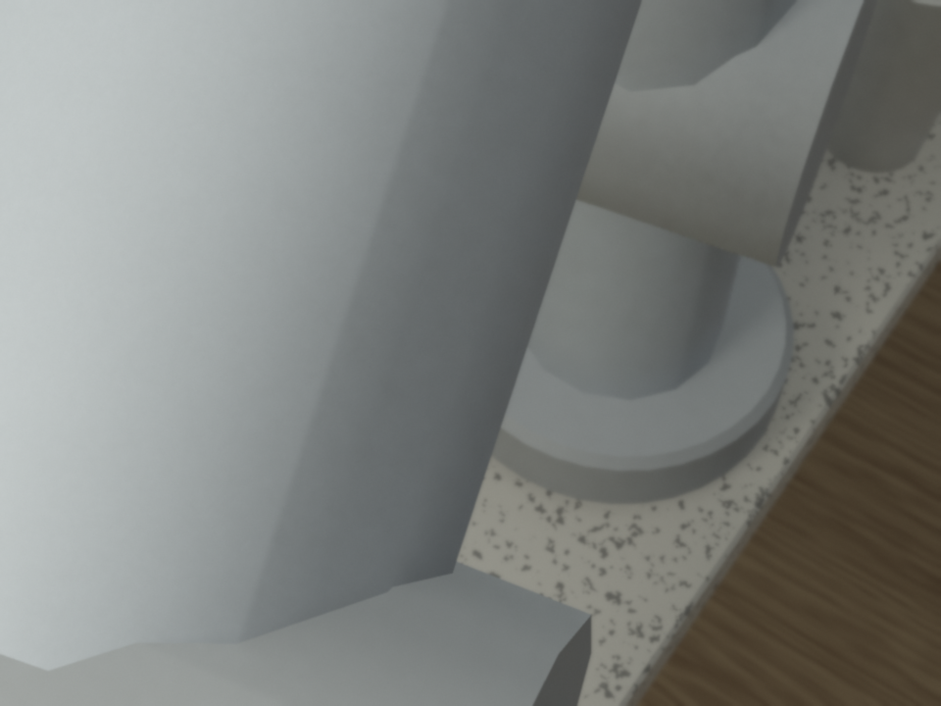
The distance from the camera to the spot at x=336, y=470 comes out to 0.179 m.
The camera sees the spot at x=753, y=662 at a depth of 1.550 m.
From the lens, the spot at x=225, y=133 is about 0.169 m away.
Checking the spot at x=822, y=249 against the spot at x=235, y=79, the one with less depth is the spot at x=235, y=79.
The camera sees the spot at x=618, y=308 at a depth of 0.571 m.
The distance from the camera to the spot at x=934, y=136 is 0.747 m.
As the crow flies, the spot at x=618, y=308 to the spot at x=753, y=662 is 1.055 m.
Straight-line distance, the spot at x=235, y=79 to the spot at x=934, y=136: 0.632 m.
